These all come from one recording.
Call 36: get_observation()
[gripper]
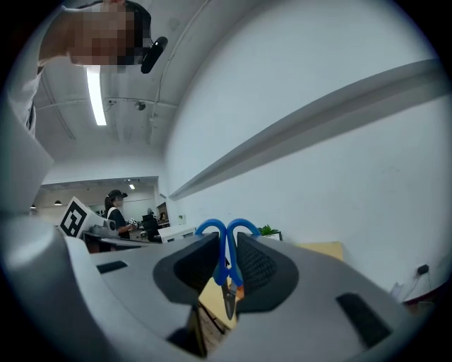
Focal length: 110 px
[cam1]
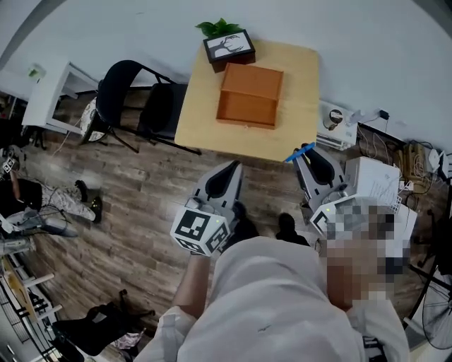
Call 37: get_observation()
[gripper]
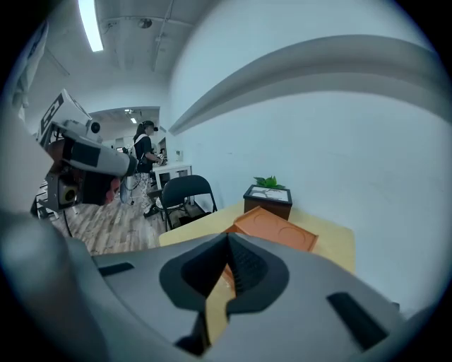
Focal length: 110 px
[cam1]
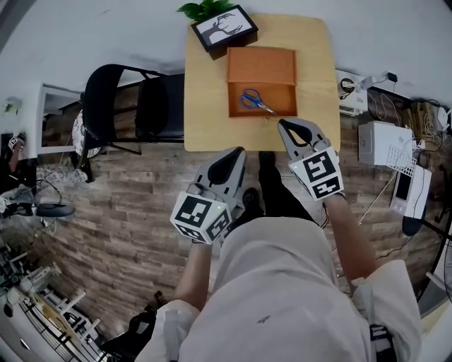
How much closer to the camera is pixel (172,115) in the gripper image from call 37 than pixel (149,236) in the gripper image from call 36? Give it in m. 0.71 metres
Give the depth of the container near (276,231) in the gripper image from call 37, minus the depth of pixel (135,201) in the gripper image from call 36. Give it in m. -3.84 metres
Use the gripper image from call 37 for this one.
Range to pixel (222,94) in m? 0.77 metres
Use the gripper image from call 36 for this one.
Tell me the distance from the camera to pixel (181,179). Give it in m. 1.74 metres
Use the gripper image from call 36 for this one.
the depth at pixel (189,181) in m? 1.57 metres
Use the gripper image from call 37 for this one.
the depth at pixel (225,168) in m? 1.01 metres
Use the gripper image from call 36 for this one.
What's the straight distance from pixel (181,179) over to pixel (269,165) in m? 1.47 metres
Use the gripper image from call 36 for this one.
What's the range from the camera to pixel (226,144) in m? 0.85 metres
